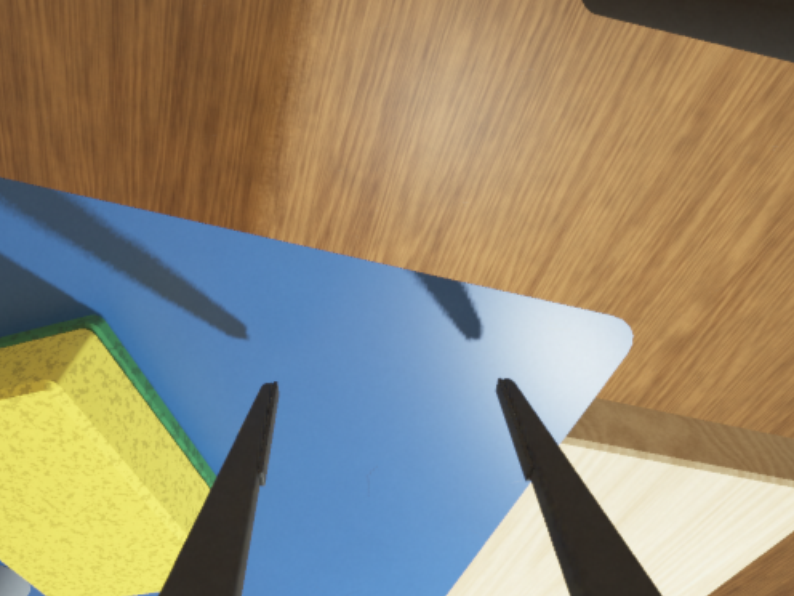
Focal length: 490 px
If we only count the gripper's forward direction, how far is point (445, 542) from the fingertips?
1.1 centimetres
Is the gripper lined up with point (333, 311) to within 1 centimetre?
No
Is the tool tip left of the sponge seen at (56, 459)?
No
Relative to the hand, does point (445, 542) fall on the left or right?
Right
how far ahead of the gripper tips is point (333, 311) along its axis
1.3 centimetres
